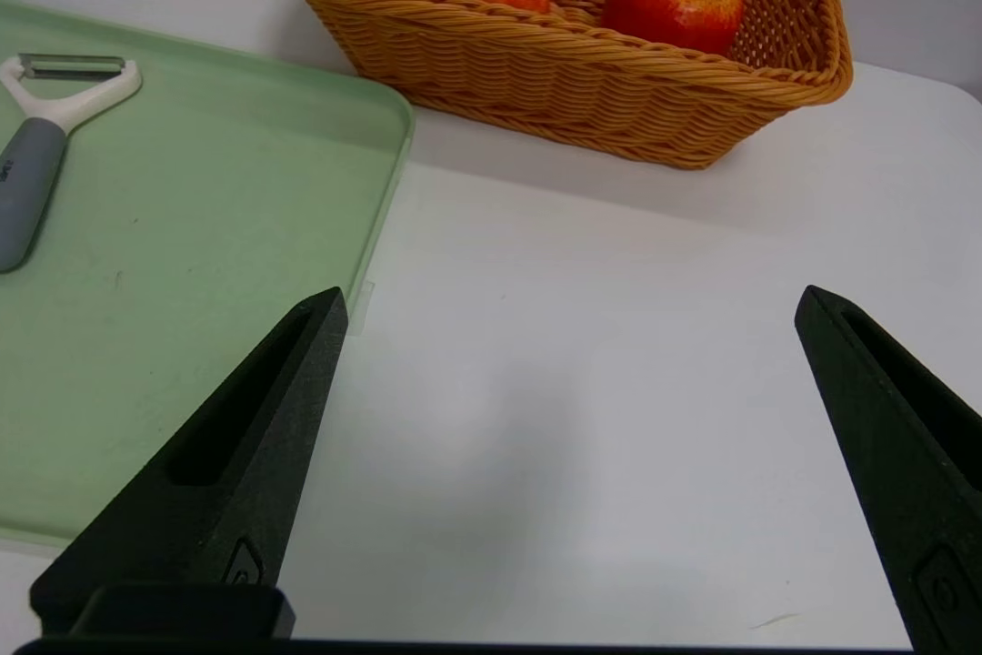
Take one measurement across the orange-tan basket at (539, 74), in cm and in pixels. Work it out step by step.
True size ≈ 24.1 cm
Edge pixels: (387, 84), (849, 84)
Size in the image = 849 − 387 = 462 px
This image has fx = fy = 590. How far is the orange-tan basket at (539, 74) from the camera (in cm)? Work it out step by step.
Distance from the camera = focal length × true size ÷ size in the image = 590 × 24.1 ÷ 462 = 30.8 cm
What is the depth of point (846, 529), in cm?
25.7
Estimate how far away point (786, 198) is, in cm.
36.1
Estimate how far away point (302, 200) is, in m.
0.30
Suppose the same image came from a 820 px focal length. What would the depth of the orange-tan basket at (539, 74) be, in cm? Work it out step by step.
Distance from the camera = focal length × true size ÷ size in the image = 820 × 24.1 ÷ 462 = 42.8 cm
